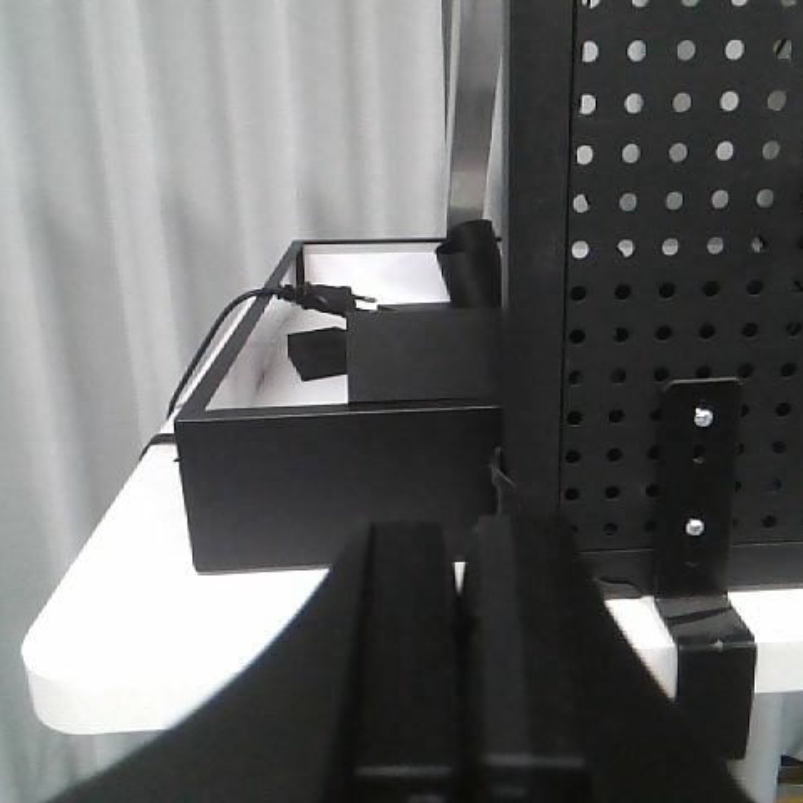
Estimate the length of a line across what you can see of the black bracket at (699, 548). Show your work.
Actual span: about 13.7 cm
Opposite edges: (691, 379), (709, 737)
Span in pixels = sqrt((709 - 691)^2 + (737 - 379)^2) = 358 px
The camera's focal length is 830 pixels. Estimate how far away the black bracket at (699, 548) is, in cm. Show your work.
Depth = focal length * actual span / span in pixels = 830 * 13.7 / 358 = 31.8 cm
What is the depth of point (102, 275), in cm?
103.0
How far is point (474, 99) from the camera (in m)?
0.729
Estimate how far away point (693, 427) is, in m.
0.310
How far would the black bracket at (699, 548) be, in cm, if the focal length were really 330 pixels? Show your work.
Depth = focal length * actual span / span in pixels = 330 * 13.7 / 358 = 12.6 cm
